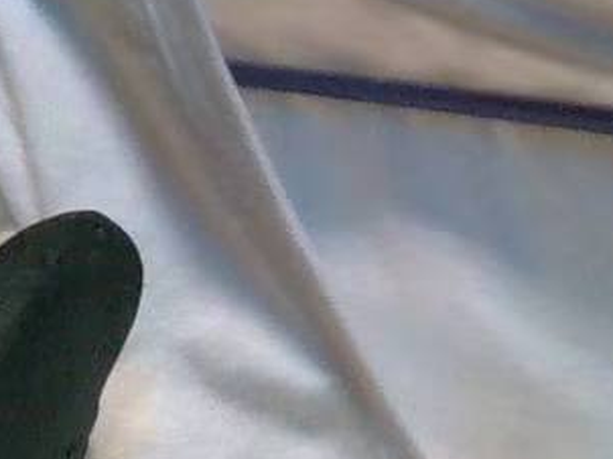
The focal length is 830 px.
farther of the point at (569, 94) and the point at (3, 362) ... The point at (569, 94)
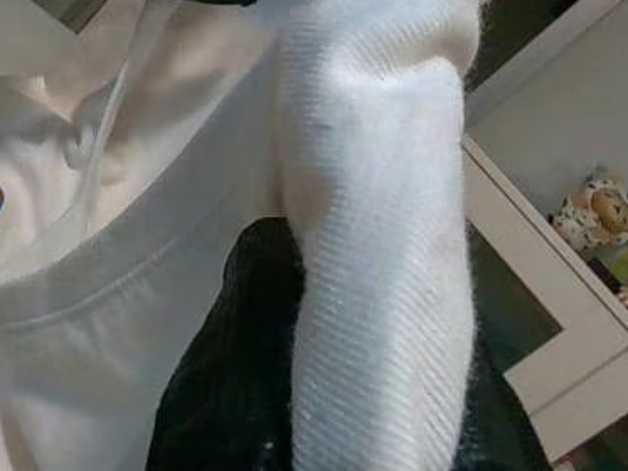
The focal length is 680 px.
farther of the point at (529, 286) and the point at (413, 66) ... The point at (529, 286)
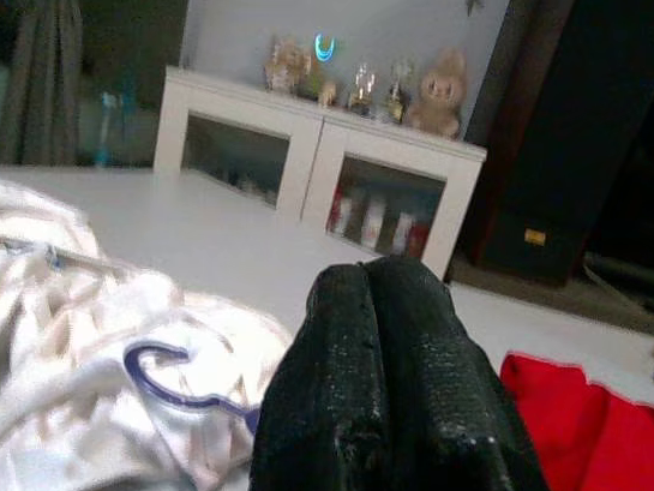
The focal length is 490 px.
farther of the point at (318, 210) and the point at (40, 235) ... The point at (318, 210)
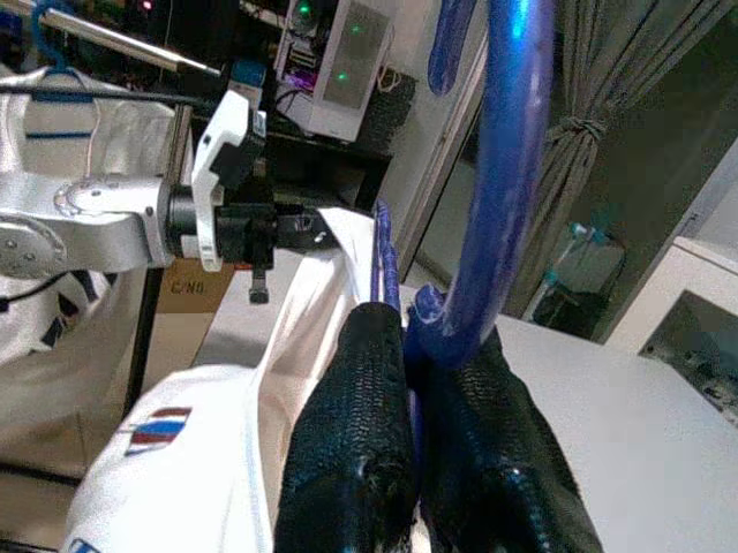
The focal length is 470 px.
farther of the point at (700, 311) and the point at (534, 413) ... The point at (700, 311)
